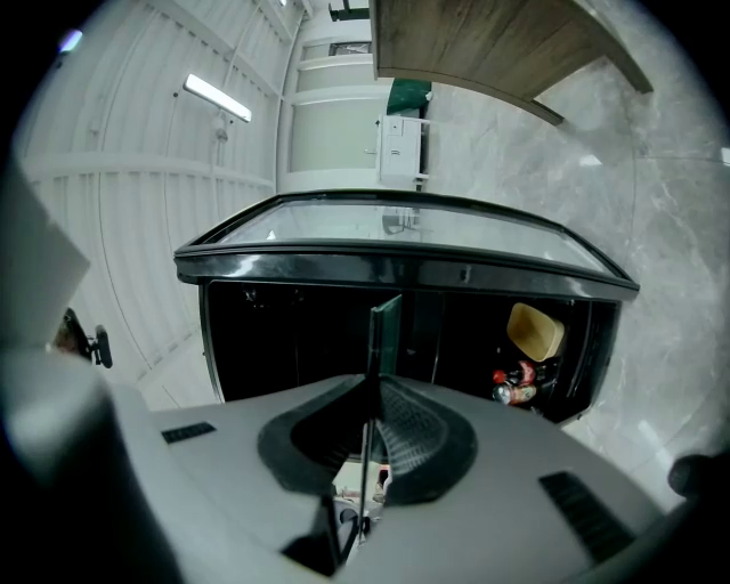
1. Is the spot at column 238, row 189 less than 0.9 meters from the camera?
Nope.
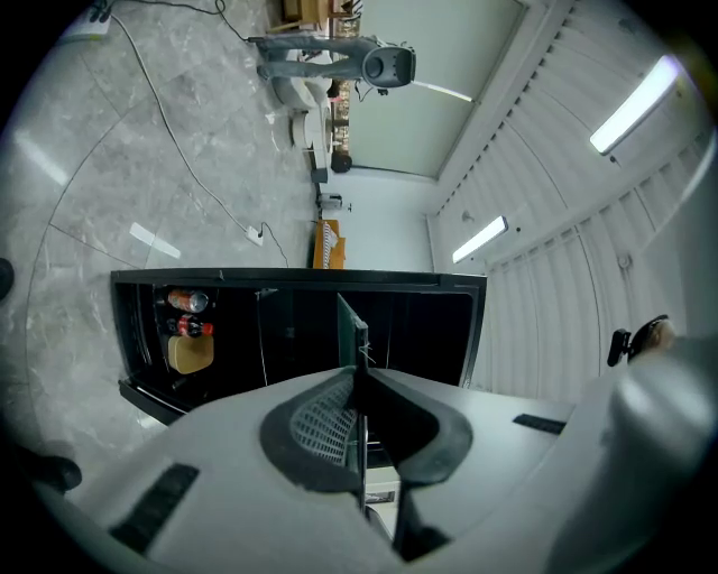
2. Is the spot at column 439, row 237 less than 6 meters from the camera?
Yep.
